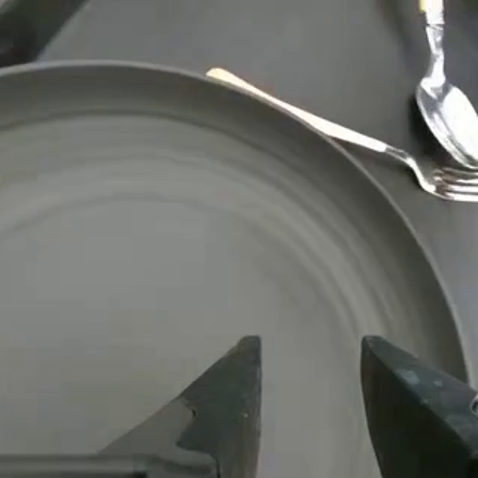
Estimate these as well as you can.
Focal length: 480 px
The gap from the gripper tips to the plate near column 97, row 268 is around 4.3 inches.
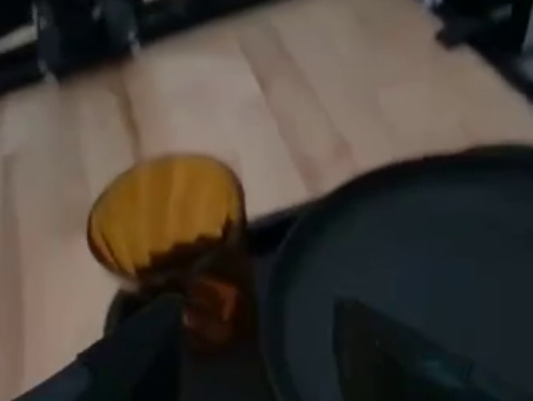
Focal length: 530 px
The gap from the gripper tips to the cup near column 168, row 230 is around 8.7 inches.
